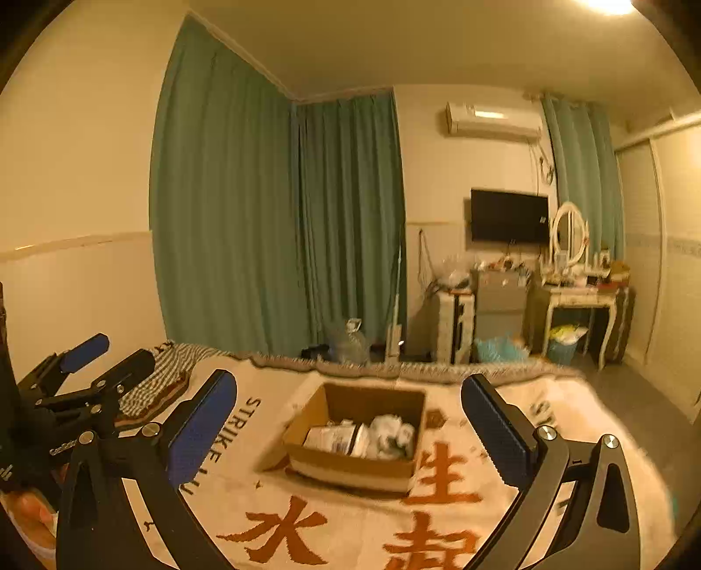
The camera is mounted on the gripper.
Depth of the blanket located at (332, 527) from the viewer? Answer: around 0.3 m
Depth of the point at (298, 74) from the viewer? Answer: around 1.7 m
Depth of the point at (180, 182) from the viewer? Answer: around 1.0 m
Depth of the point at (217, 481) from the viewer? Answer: around 0.4 m
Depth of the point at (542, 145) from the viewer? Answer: around 1.7 m
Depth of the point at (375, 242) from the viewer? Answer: around 2.3 m
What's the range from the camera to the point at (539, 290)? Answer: around 1.7 m
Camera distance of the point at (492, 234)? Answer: around 2.0 m
